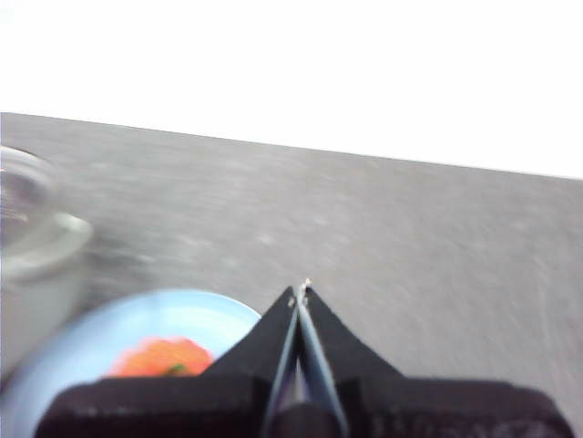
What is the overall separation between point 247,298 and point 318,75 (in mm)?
479

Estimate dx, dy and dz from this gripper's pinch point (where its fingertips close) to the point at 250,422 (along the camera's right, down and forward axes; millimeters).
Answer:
(-6, 2, -77)

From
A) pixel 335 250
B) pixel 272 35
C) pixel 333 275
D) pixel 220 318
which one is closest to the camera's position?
pixel 220 318

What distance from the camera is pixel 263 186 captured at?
0.657m

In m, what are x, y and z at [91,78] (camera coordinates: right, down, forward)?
(-0.434, -0.292, 0.864)

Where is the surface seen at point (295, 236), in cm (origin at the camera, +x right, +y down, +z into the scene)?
(-0.4, 2.5, 53.5)

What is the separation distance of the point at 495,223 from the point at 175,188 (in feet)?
1.556

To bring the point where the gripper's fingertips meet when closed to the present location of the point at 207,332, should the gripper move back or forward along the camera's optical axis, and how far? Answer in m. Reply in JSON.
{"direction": "forward", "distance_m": 0.251}

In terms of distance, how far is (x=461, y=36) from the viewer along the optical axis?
66.1 centimetres

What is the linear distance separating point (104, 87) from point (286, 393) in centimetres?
92.3

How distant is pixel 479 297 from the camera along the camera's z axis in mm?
445

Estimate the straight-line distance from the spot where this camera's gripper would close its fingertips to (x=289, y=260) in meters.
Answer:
0.358

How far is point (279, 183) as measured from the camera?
665 millimetres

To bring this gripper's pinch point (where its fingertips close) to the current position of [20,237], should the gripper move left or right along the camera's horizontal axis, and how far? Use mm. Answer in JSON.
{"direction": "left", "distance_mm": 198}

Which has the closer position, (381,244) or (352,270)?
(352,270)

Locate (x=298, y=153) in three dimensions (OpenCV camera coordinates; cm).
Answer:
(-0.1, -12.2, 78.3)

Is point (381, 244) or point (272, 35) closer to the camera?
point (381, 244)

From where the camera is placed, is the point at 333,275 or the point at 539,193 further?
the point at 539,193

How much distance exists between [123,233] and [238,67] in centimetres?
40.9

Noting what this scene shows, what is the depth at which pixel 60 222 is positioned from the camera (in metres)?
0.327

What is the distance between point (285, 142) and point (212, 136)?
15.2 centimetres

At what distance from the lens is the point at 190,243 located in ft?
1.693

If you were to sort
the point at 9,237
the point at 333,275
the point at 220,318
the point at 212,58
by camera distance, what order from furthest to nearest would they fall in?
the point at 212,58, the point at 333,275, the point at 220,318, the point at 9,237

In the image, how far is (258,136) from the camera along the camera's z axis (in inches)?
33.09

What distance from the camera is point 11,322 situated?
29.5cm

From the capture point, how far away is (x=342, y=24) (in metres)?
0.698

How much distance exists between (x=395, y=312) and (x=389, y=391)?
38.2 centimetres
